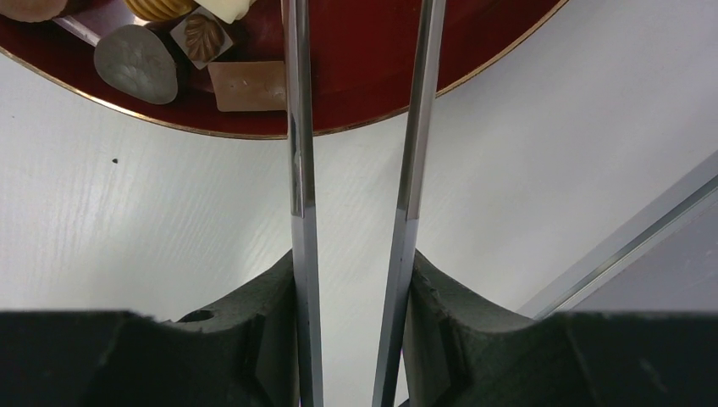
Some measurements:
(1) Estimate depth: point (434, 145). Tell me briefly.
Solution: Approximately 7.5 inches.
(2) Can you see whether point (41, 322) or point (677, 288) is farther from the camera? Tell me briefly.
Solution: I'd go with point (677, 288).
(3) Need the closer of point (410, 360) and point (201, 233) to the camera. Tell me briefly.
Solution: Looks like point (410, 360).
